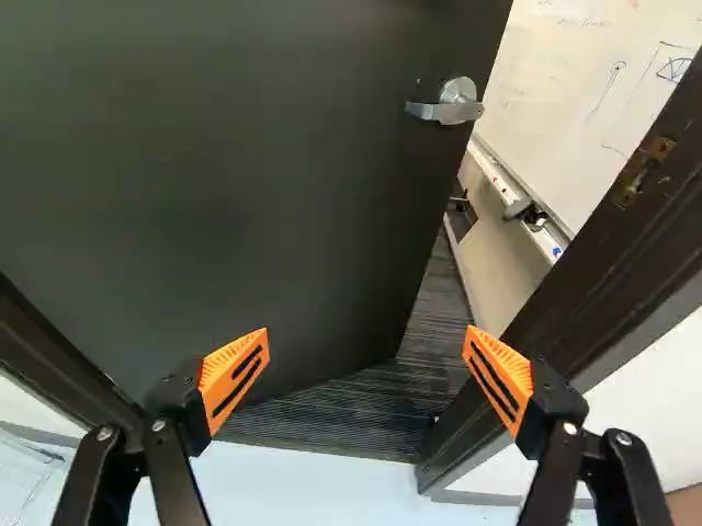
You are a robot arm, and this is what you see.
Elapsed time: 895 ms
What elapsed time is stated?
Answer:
The stated elapsed time is 895 ms.
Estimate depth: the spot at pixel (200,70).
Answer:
36 centimetres
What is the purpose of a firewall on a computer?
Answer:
A firewall monitors network traffic and blocks connections that its rules do not permit.
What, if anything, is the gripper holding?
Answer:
The gripper is not holding anything.
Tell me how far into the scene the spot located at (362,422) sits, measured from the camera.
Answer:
98 centimetres
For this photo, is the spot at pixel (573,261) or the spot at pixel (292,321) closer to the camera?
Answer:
the spot at pixel (573,261)
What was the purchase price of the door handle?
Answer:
The photo cannot show that.
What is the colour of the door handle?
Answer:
The door handle is silver.
